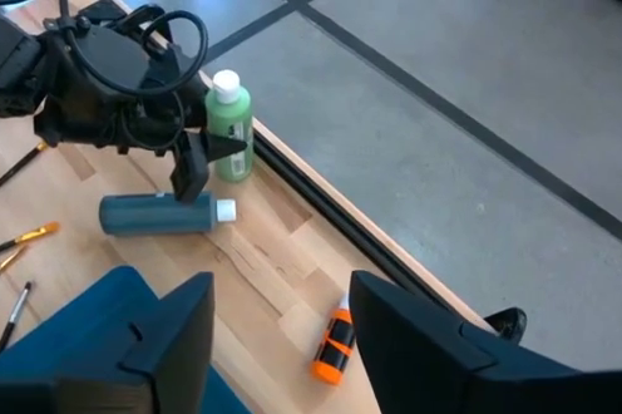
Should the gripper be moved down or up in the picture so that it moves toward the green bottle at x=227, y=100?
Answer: Up.
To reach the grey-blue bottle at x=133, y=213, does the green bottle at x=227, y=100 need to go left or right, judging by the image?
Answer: Left.
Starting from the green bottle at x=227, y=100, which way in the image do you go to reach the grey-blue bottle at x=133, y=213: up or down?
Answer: Down.
